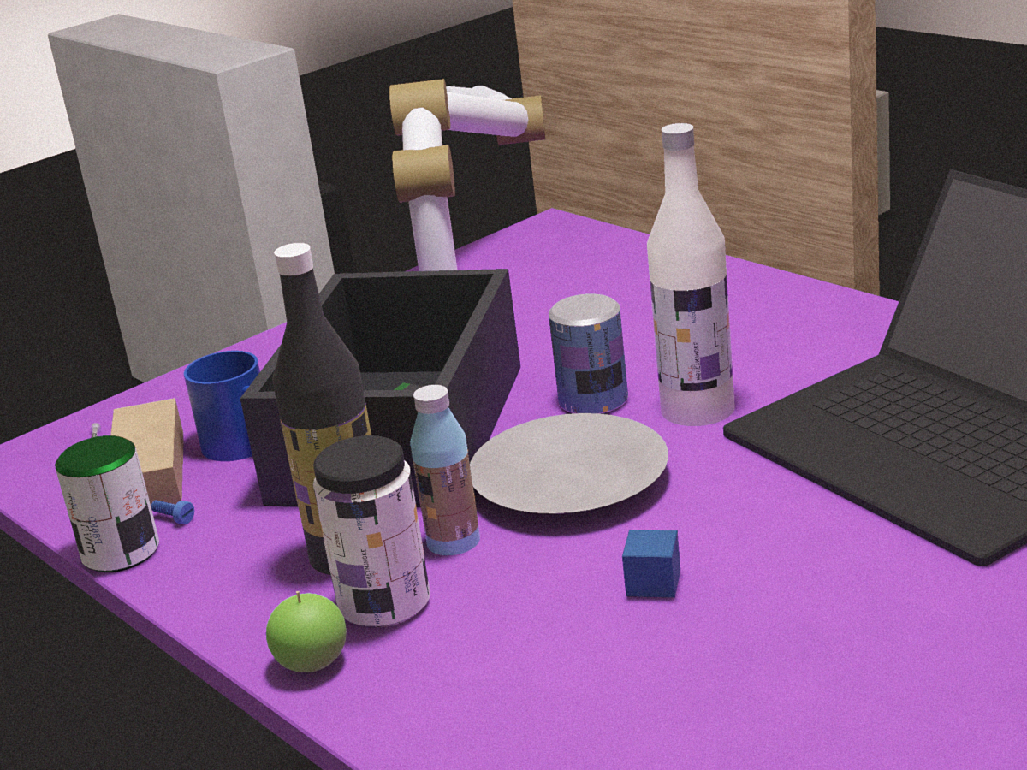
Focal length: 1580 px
Which is at a greater distance from the camera, the cube near <651, 563> or the plate?
The farther one is the plate.
check: width of the jar < 0.4 ft? Answer yes or no.
Yes.
Looking at this photo, what's the depth of the bolt near <176, 511> in feet?
Around 5 ft.
